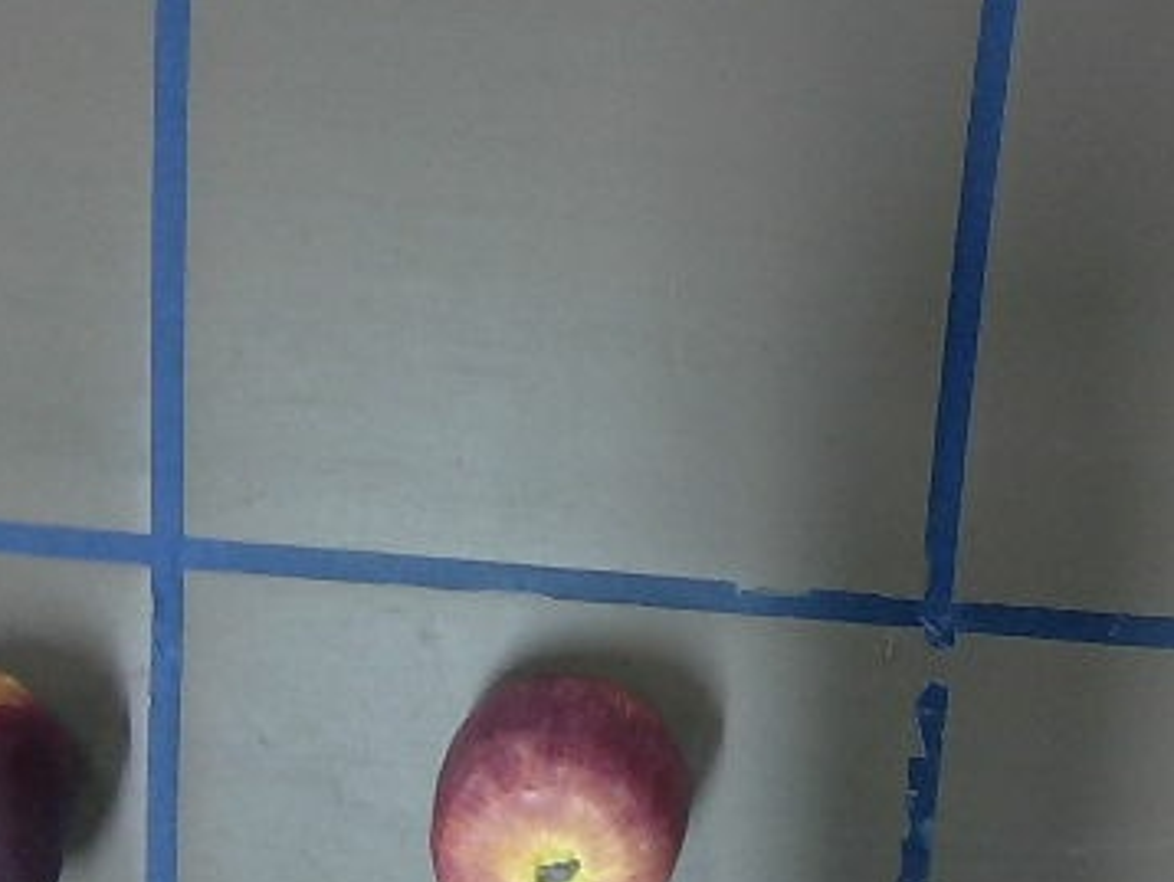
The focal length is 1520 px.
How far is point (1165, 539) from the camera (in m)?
0.470
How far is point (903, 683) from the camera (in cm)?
47.8
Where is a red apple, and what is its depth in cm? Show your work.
Position in the image: (565, 785)
Edges: (438, 800), (685, 835)
Size in pixels = sqrt((685 - 438)^2 + (835 - 800)^2) = 249 px
Physical size ≈ 7.0 cm
Distance = focal length * physical size / size in pixels = 1520 * 7.0 / 249 = 42.7 cm
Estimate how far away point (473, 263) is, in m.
0.456
